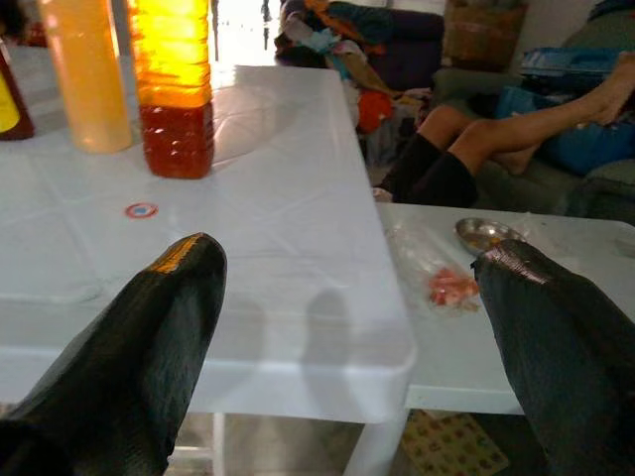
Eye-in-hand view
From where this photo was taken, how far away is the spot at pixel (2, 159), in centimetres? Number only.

34.0

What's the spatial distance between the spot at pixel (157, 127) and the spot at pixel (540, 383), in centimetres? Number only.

31.2

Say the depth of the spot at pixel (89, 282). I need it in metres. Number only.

0.215

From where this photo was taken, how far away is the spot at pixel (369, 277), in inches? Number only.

9.5

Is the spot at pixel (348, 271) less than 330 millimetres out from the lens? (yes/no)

yes

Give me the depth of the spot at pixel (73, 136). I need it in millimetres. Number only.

364

